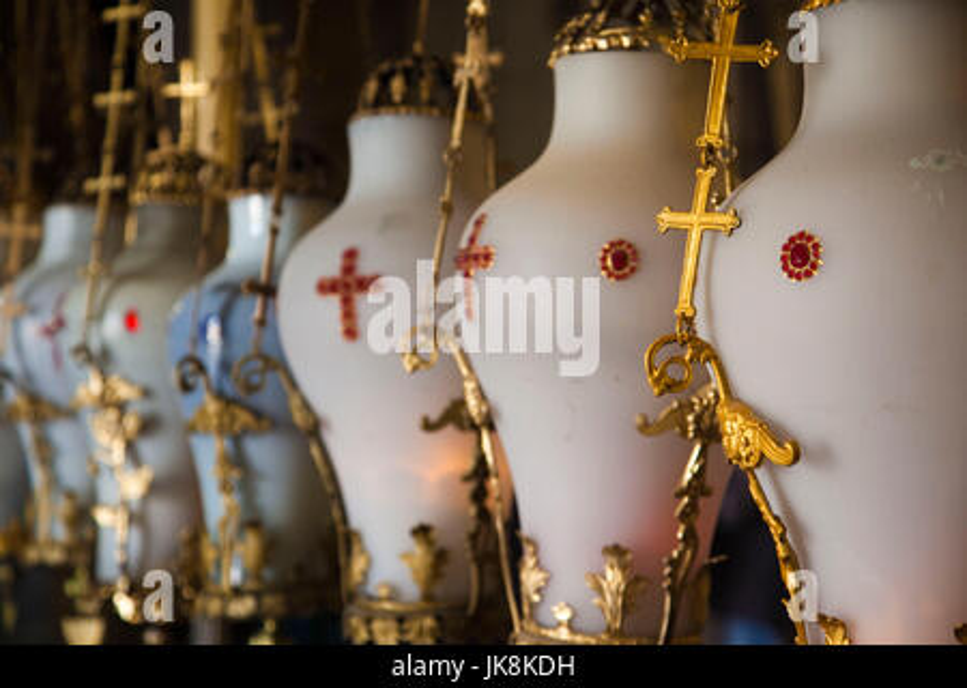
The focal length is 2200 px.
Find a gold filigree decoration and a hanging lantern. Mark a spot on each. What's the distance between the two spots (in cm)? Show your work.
Gold filigree decoration: pixel (319, 452), depth: about 189.9 cm
Hanging lantern: pixel (370, 368), depth: about 180.0 cm
Offset in the image plane: about 8.9 cm
Depth offset = 189.9 - 180.0 = 9.9 cm
Straight-line distance = sqrt(offset in the image plane^2 + depth offset^2) = sqrt(8.9^2 + 9.9^2) = 13.3 cm
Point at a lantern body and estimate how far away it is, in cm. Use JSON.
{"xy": [613, 323], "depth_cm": 154.5}
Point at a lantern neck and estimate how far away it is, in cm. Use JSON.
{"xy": [626, 104], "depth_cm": 159.6}
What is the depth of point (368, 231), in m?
1.81
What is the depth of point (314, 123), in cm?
229.4
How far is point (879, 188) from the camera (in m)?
1.31
